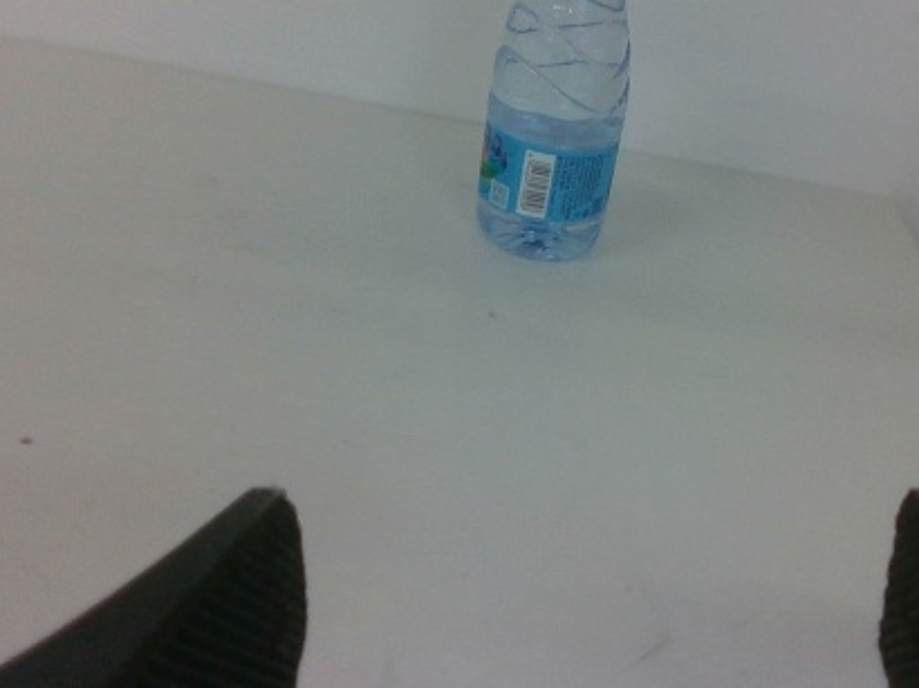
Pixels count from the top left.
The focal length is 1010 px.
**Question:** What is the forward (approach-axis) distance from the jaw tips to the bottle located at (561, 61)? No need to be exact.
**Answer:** 0.35 m

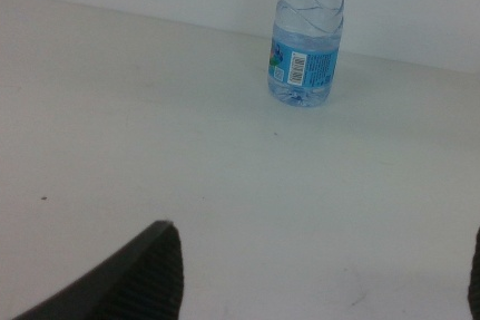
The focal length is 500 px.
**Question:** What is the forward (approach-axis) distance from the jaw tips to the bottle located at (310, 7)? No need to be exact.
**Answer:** 0.35 m

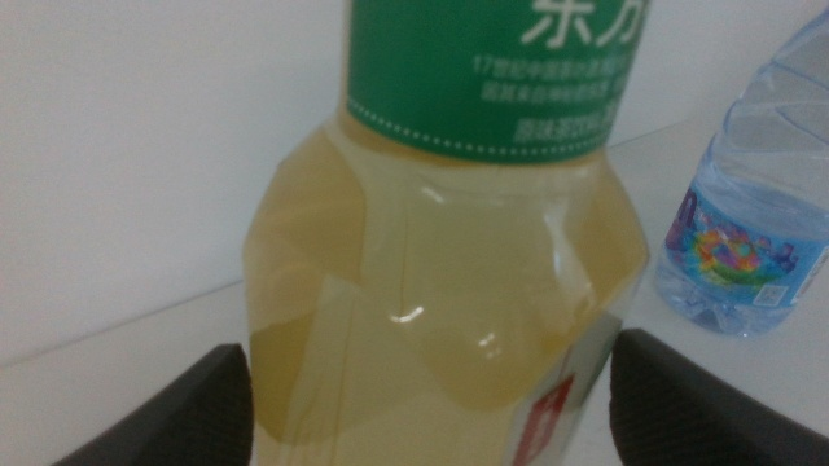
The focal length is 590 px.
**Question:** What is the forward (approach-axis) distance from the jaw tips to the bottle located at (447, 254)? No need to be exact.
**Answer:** 0.21 m

